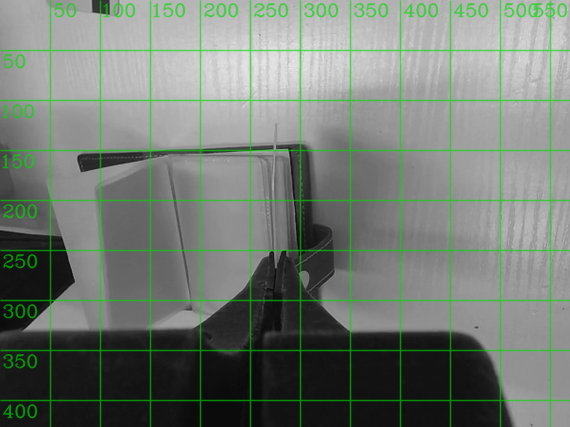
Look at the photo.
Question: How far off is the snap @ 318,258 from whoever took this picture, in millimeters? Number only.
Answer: 175

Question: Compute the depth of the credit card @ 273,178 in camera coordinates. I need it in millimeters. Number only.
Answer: 183

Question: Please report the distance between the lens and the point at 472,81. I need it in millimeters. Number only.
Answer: 149

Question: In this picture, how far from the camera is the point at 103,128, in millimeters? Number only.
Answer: 232

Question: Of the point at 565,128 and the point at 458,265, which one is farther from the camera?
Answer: point at 458,265

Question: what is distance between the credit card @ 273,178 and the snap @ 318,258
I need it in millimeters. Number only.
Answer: 45

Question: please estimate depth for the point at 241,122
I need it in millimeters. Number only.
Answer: 194

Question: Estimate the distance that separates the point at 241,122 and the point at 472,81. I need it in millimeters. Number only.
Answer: 109

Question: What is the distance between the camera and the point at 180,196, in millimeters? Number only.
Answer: 206

